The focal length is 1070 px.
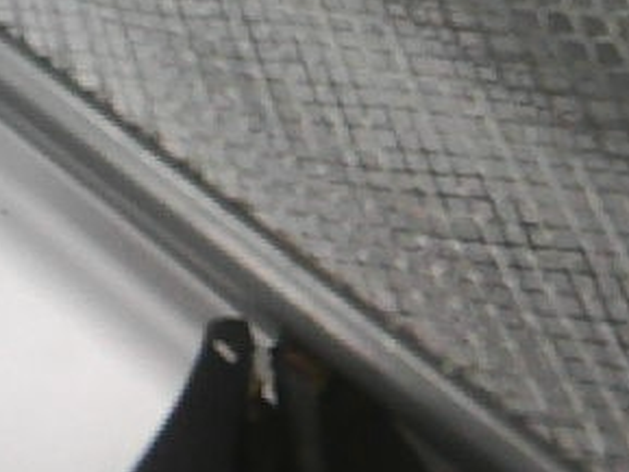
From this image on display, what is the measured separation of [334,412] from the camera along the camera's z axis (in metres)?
0.093

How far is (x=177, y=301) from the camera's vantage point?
0.199 m

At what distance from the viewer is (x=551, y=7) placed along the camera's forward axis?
0.220 m

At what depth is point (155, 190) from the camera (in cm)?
10.1

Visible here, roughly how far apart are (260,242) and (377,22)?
12.7 centimetres

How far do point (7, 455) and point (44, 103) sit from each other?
0.339 feet

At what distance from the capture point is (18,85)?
0.341 feet

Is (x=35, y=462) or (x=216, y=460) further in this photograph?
(x=35, y=462)

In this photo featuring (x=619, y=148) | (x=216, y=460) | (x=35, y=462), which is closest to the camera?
(x=216, y=460)

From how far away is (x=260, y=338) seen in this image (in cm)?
10.7

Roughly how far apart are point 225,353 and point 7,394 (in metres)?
0.101

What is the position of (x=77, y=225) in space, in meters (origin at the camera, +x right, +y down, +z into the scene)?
(-0.045, -0.002, 0.202)

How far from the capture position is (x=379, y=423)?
9.2 cm

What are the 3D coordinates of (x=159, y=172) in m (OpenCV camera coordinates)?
(-0.015, -0.006, 0.101)

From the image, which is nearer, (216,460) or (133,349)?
(216,460)

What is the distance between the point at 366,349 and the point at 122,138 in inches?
1.21

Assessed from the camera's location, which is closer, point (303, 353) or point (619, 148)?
point (303, 353)

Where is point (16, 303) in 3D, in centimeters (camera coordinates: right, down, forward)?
(-5.5, 1.2, 19.7)

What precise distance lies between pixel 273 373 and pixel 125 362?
0.100m

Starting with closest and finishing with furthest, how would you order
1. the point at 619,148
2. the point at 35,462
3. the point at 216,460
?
the point at 216,460
the point at 35,462
the point at 619,148

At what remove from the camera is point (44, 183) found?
20.3 cm

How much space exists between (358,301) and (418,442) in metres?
0.013

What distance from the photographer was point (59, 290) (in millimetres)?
198
